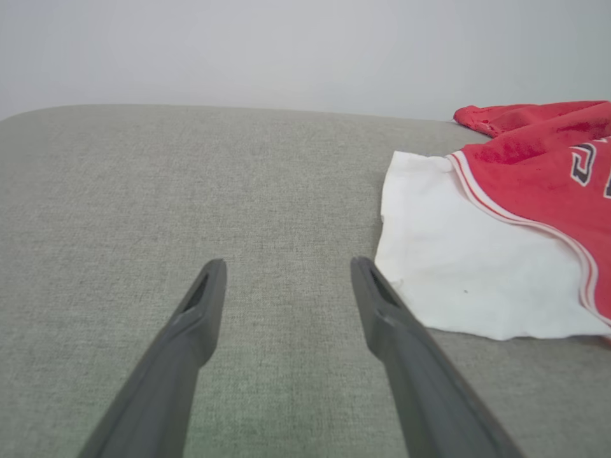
> what depth is the point at (598, 296) at
(in centimeters) Format: JSON
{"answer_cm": 19.1}
> What's the depth to the point at (132, 120)? (in centimeters) Format: JSON
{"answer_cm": 32.1}
> Camera distance of the point at (152, 137)? (in centimeters) Format: JSON
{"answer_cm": 29.6}
> Which is nearer to us in this shot, the point at (405, 413) or the point at (49, 313)? Format: JSON
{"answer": "point at (405, 413)"}
> Could you tell me how far apart the point at (405, 413) and the point at (438, 305) really are? (in centimeters) Format: JSON
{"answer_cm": 12.4}
> Compare the depth of the point at (21, 208) and the point at (438, 305). Which is farther? Format: JSON
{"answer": "point at (21, 208)"}
